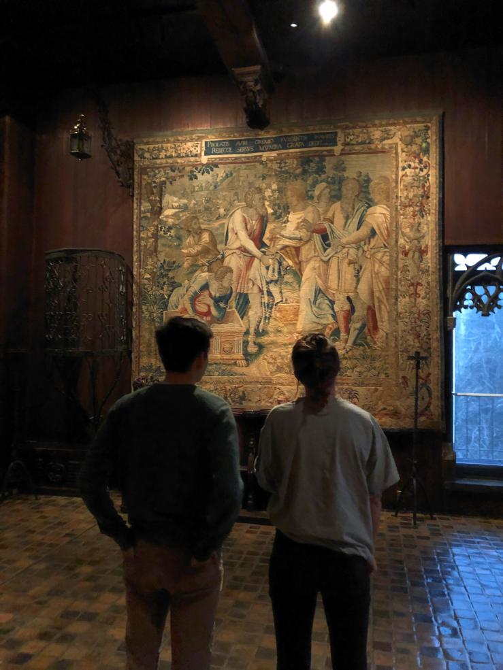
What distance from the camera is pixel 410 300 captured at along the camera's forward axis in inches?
233

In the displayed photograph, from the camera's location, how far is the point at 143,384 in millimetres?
6344

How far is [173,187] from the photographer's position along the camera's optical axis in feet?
21.9

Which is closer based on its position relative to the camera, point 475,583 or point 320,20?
point 475,583

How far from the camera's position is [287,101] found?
647 centimetres

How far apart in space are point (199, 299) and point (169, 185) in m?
1.43

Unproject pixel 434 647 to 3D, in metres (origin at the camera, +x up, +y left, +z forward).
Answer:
(-1.70, -1.00, 3.06)

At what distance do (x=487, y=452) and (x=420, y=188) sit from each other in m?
3.07

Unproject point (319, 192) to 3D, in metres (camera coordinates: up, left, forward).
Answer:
(1.58, -0.75, 6.23)

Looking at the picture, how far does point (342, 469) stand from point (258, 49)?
499 cm

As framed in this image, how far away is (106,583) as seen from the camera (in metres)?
3.88

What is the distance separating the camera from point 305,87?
6.45 metres

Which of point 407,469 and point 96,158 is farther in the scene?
point 96,158

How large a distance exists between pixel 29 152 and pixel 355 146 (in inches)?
160

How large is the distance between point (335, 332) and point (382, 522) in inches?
77.6

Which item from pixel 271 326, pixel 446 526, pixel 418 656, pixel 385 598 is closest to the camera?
pixel 418 656

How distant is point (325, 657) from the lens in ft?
9.62

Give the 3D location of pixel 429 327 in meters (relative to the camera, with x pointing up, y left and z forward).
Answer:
(0.08, -1.86, 5.86)

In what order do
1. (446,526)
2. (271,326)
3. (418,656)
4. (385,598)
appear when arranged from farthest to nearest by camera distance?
(271,326) > (446,526) > (385,598) > (418,656)

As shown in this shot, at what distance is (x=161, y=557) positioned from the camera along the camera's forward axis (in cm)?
179

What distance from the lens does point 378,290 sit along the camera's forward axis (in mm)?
6004

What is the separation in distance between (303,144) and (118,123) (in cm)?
241

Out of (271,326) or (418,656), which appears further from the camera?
(271,326)
